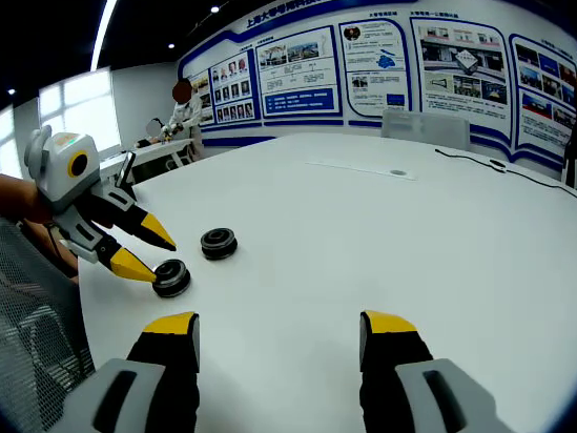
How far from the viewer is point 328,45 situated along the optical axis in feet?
5.975

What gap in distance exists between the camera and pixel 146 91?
320.1 cm

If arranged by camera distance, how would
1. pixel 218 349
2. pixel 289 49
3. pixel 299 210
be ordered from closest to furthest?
pixel 218 349 < pixel 299 210 < pixel 289 49

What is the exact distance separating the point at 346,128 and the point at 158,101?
12.148ft

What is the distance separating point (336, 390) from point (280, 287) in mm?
109

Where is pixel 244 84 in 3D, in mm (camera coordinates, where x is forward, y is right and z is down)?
(2735, -617, -1888)

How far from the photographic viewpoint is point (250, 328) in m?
0.157

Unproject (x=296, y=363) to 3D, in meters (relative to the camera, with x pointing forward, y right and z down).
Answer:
(0.128, 0.007, 0.100)

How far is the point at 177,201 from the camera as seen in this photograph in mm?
425

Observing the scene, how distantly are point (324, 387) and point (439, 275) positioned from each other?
6.07 inches

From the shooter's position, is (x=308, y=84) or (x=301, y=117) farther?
(x=301, y=117)

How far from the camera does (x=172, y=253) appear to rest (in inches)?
10.07

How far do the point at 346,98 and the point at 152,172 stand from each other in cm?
228.0

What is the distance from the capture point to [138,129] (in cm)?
329.7

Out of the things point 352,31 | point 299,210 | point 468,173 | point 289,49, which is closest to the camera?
point 299,210

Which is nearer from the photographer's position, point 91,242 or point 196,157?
point 91,242

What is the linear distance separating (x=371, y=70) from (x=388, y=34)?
1.499ft

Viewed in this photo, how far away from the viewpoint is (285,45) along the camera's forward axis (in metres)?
2.091

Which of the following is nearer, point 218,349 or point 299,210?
point 218,349

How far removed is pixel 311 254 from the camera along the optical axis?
23.7 cm

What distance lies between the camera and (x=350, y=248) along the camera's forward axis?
9.46 inches

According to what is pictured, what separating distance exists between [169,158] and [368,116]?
2.062 m

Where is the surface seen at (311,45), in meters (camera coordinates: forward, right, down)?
(1.925, 0.279, -1.890)
